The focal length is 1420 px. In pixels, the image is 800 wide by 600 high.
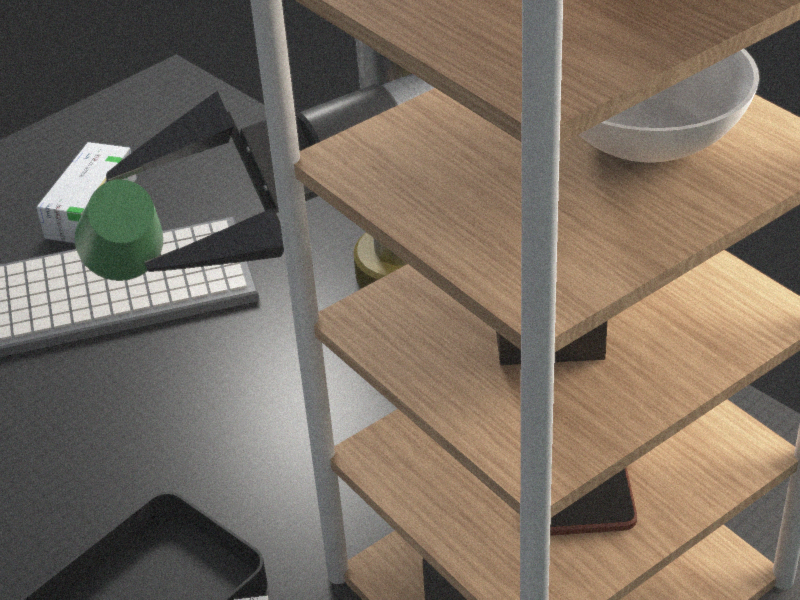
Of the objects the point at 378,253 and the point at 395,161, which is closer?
the point at 395,161

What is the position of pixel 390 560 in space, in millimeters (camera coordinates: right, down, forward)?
(-8, 207, 1130)

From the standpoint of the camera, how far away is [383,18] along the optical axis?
28.93 inches

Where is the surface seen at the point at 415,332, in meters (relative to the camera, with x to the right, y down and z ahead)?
(0.010, 0.021, 0.942)

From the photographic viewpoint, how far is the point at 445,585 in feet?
3.51

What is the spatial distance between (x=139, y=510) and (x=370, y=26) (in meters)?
0.57

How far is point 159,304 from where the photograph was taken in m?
1.38

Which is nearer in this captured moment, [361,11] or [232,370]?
[361,11]

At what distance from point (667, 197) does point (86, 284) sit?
0.75m

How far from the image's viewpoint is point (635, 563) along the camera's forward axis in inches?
37.45

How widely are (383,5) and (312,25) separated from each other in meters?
2.72

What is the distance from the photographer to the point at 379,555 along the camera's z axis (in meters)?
1.14

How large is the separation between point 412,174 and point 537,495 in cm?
20.6

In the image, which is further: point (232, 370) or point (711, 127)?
point (232, 370)

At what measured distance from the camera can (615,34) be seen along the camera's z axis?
71.0 centimetres

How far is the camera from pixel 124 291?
4.572ft

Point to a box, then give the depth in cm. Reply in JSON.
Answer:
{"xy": [77, 189], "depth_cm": 148.5}

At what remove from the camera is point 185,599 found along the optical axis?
1.12 metres
